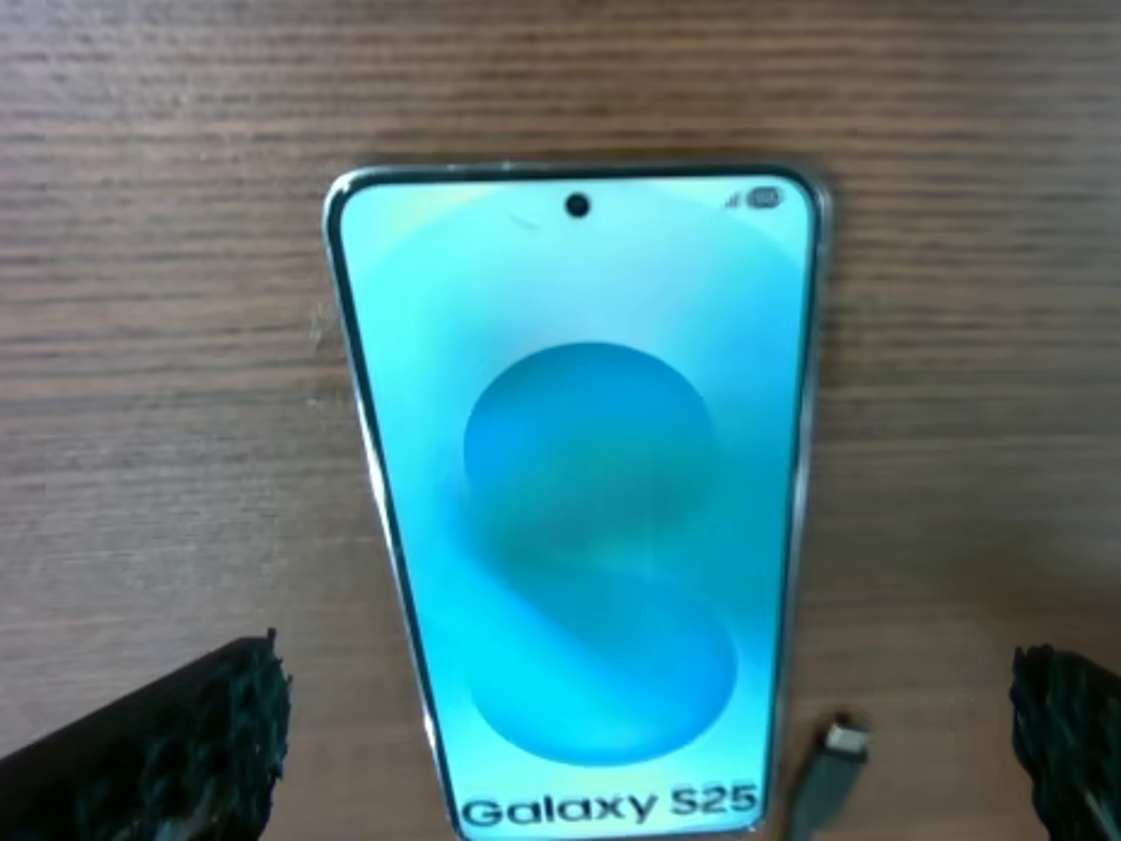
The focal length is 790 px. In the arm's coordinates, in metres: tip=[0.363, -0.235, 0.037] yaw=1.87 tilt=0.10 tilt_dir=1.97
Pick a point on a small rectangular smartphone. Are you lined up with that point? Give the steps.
Small rectangular smartphone: pixel (576, 300)
Spot straight below the gripper: (636, 502)
Offset right in the picture ~ -0.009 m
Offset up in the picture ~ 0.036 m
Picture right, in the arm's axes = (cos(yaw), sin(yaw)) = (cos(1.87), sin(1.87)) = (-0.295, 0.956)
Picture up, in the arm's axes = (-sin(yaw), cos(yaw)) = (-0.956, -0.295)
Move = offset right * picture right + offset up * picture up = -0.009 * (-0.295, 0.956) + 0.036 * (-0.956, -0.295) = (-0.032, -0.019) m
Target = tip + move = (0.363, -0.235) + (-0.032, -0.019) = (0.331, -0.254) m
Length of the move = sqrt((-0.032)**2 + (-0.019)**2) = 0.037 m
Lined up (within 0.02 m)? 0.037 >= 0.02, so no
